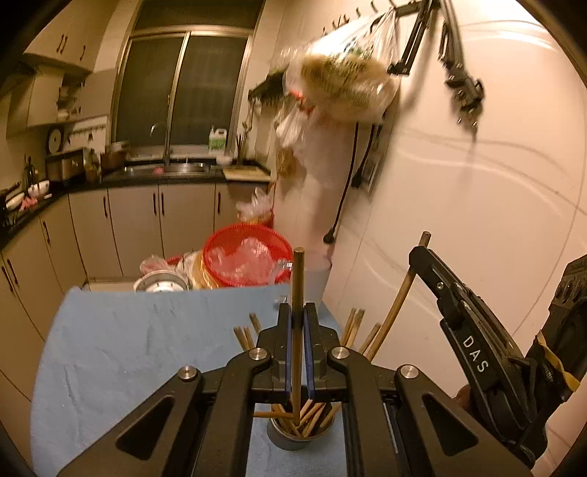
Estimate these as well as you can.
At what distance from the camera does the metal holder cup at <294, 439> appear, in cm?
19.8 cm
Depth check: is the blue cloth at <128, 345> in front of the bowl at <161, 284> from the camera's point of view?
yes
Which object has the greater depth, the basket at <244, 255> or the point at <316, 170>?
the basket at <244, 255>
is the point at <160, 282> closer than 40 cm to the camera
no
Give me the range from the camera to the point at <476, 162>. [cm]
27.1 cm
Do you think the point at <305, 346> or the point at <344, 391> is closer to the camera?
the point at <344, 391>
